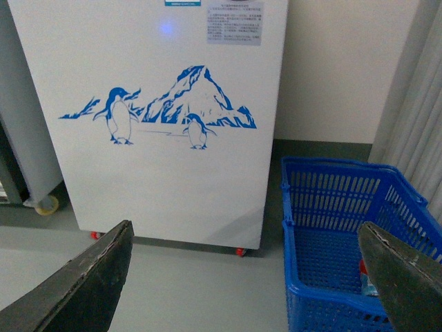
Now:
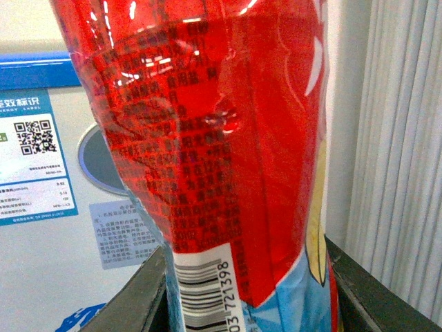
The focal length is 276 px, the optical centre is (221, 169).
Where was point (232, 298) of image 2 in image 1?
out of view
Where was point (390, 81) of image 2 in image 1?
out of view
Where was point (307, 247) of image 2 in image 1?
moved
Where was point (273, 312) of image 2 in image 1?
out of view
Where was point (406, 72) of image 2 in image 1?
out of view
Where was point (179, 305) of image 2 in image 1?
moved
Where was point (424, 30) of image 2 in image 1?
out of view
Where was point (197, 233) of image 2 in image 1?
moved
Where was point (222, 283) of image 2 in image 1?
out of view
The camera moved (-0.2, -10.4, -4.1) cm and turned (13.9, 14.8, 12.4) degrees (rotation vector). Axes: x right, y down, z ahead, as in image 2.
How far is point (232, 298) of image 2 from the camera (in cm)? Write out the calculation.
Same point in image 1: out of view, so can't triangulate
Estimated depth ≈ 6.3 cm
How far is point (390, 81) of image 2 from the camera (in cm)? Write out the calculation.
Same point in image 1: out of view, so can't triangulate
Estimated depth ≈ 54.6 cm
